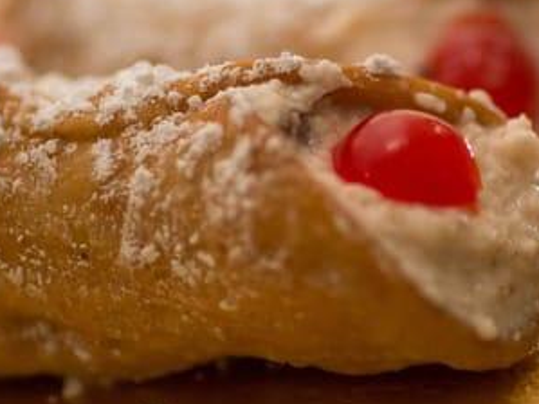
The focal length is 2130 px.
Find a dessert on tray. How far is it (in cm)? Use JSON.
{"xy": [177, 226], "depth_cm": 27.6}
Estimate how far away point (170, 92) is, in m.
0.286
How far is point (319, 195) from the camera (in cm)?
26.5
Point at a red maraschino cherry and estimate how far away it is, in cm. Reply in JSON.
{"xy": [410, 159], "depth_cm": 26.7}
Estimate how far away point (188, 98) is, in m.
0.284
